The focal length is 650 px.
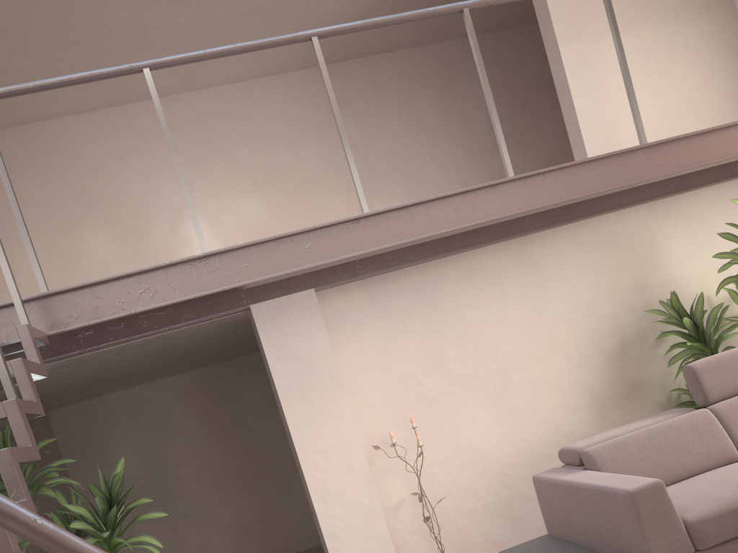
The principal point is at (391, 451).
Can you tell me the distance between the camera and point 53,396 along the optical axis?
5.18 m

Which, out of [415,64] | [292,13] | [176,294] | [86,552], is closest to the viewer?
[86,552]

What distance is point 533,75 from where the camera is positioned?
20.8 feet

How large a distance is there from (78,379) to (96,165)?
207 centimetres

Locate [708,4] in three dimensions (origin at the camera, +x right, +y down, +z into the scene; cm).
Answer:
(233, -327, 478)

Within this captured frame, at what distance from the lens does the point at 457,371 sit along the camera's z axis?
4356 millimetres

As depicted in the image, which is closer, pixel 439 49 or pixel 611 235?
pixel 611 235

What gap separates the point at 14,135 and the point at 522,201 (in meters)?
4.37

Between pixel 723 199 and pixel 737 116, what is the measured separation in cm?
69

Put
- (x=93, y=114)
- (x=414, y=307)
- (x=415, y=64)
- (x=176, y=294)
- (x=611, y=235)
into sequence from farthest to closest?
1. (x=415, y=64)
2. (x=93, y=114)
3. (x=611, y=235)
4. (x=414, y=307)
5. (x=176, y=294)

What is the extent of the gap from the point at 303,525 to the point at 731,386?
4.17 m

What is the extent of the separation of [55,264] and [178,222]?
1076mm

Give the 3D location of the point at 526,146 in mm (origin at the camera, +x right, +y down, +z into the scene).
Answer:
(1312, -2953, 6332)

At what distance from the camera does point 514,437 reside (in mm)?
4460

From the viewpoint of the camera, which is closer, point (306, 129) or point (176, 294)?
point (176, 294)

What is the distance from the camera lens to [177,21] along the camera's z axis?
4.68 m

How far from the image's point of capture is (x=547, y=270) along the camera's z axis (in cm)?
447

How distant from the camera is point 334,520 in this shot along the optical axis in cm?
402

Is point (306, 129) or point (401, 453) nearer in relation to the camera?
point (401, 453)

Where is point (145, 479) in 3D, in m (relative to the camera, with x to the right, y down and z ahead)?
(-2.35, 0.28, 6.24)

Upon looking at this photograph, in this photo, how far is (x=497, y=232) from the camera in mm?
4370

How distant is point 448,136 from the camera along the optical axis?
20.2ft

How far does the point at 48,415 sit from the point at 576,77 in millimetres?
5227
